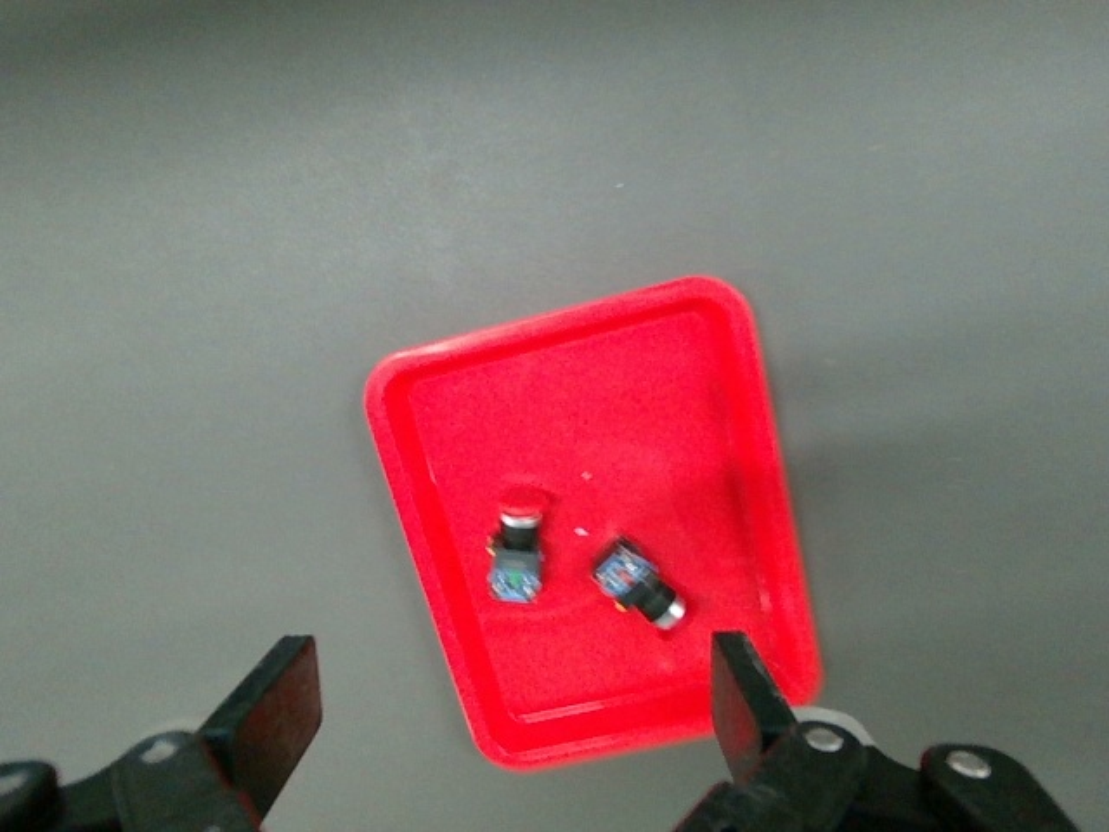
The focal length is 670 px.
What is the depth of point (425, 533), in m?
0.481
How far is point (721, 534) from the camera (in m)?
0.494
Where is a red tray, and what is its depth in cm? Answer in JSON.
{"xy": [626, 403], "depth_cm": 47.3}
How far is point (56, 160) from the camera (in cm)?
45.3
